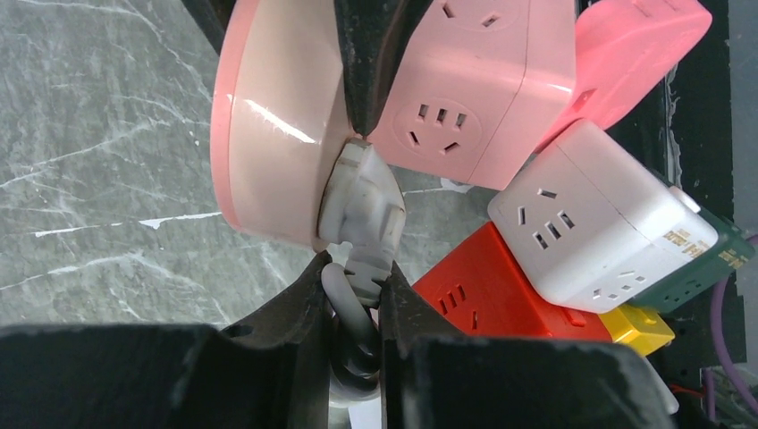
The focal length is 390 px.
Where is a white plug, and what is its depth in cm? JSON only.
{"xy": [601, 230], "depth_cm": 13.6}
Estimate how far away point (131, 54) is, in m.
0.362
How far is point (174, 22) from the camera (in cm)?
35.7
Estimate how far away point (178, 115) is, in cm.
36.6
